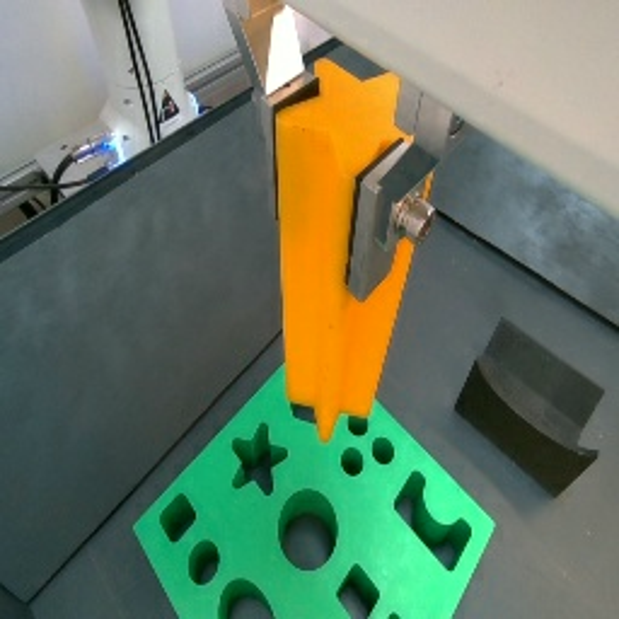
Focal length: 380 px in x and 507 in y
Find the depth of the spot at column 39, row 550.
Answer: That's 35.1 centimeters.
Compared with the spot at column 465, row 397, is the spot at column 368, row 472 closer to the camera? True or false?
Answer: true
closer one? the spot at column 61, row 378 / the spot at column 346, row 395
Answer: The spot at column 346, row 395 is the nearer one.
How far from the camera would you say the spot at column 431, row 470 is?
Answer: That's 35.9 centimeters.
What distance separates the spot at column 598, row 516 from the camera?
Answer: Looks like 38.6 centimeters.
